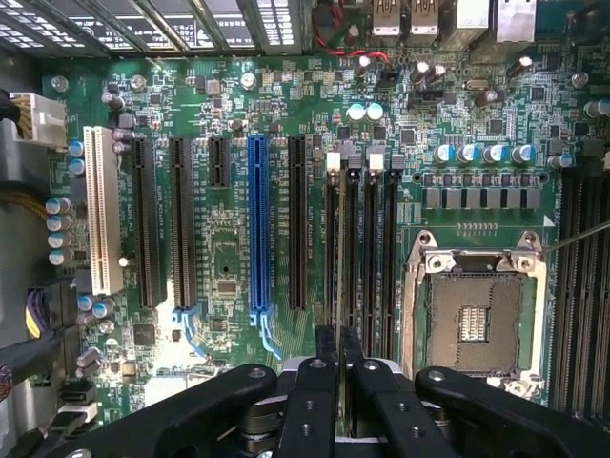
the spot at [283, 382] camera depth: 4 inches
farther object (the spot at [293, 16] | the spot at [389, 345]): the spot at [389, 345]
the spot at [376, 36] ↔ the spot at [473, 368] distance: 7 inches
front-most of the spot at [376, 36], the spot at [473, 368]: the spot at [376, 36]
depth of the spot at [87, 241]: 8 inches
